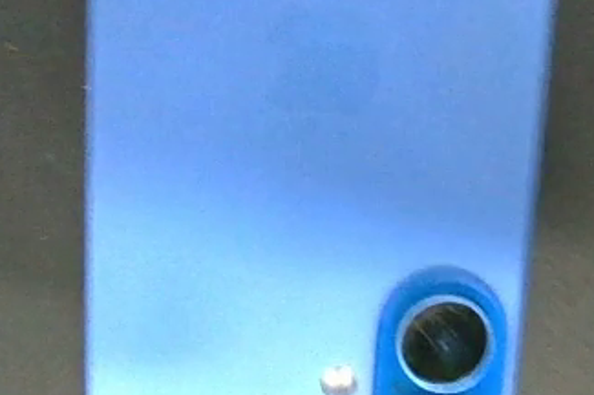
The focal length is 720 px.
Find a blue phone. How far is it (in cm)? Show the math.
Pixel: (315, 108)
Edges: (87, 141), (542, 146)
Apparent size = sqrt((542 - 87)^2 + (146 - 141)^2) = 455 px
Actual size: about 6.8 cm
Distance from the camera = focal length * actual size / apparent size = 720 * 6.8 / 455 = 10.8 cm
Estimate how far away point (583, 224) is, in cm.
11.9
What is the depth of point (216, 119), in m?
0.106
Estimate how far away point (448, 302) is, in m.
0.111
